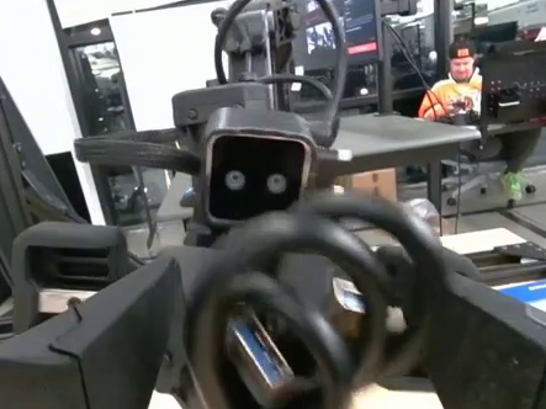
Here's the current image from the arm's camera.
- distance camera pixel x=27, y=264
(A) 0.09 m (B) 0.18 m (C) 0.26 m (D) 0.13 m
- D
- Tell me if pixel x=499, y=165 is farther away than pixel x=462, y=115.
(A) No (B) Yes
- B
- How far away from the viewer does pixel x=68, y=142 sit?
(A) 6.16 m (B) 0.87 m (C) 1.68 m (D) 3.21 m
- D
- Estimate the camera's range to pixel x=457, y=54.
(A) 4.78 m (B) 2.97 m
- B
- Report the depth value at pixel x=158, y=91.
(A) 4.23 m (B) 2.98 m
- B
- Tell me if pixel x=465, y=168 is nearer to the camera than 2 m.
(A) Yes (B) No
- B
- Between pixel x=457, y=54 and pixel x=68, y=142, what's the distance?
(A) 6.16 m (B) 3.12 m
- B
